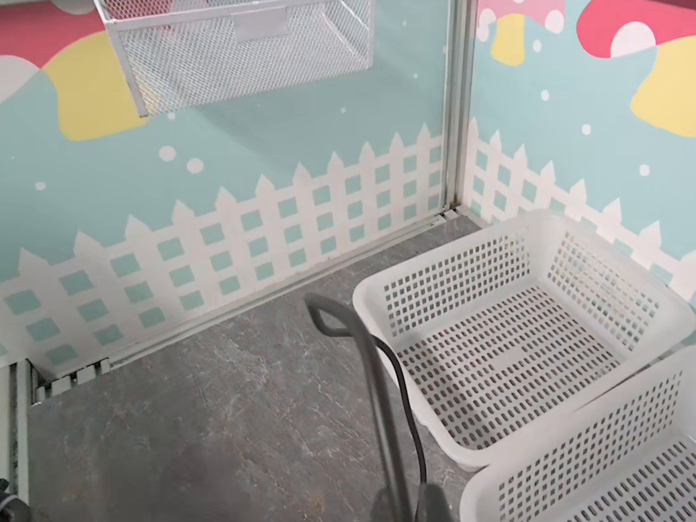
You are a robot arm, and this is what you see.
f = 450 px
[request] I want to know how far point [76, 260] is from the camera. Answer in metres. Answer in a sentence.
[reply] Point [76, 260] sits 0.645 m from the camera.
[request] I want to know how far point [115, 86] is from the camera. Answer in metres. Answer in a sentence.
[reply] Point [115, 86] sits 0.564 m from the camera.
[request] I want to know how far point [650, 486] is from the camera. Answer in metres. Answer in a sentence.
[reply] Point [650, 486] sits 0.446 m from the camera.
